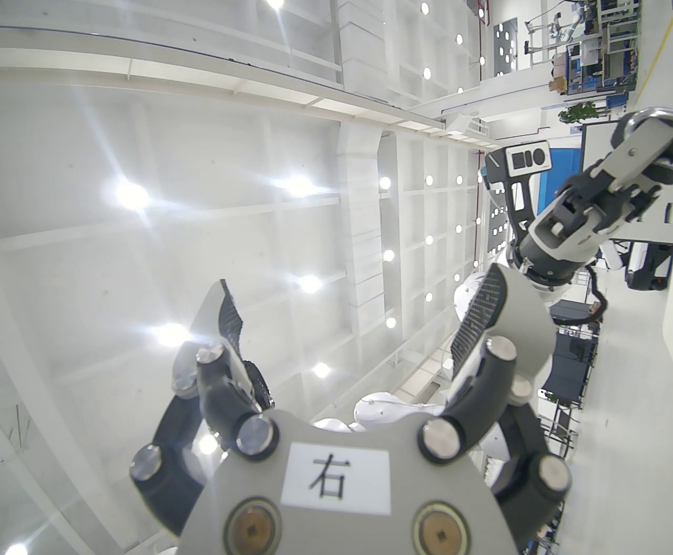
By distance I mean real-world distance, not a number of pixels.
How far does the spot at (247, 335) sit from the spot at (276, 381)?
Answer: 0.76m
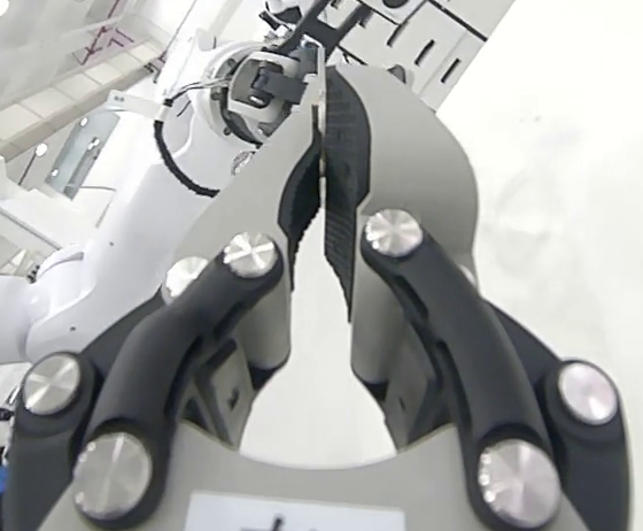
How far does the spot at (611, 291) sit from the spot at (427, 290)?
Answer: 0.23m
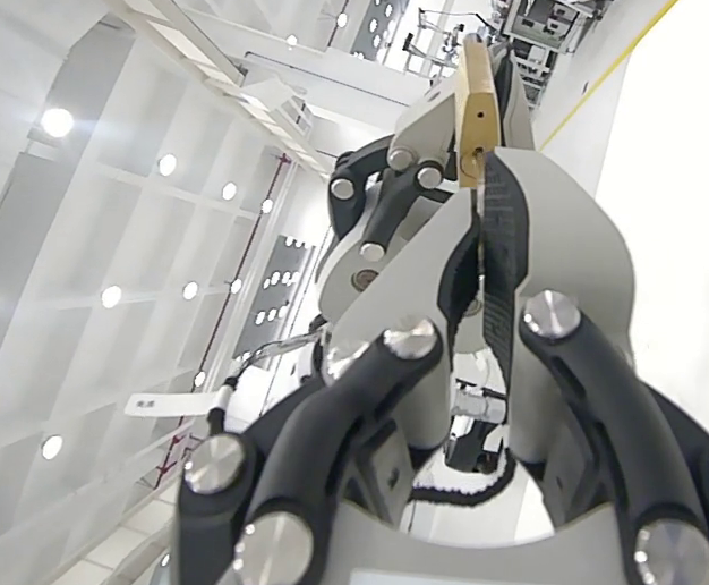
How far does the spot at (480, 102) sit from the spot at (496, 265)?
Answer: 0.05m
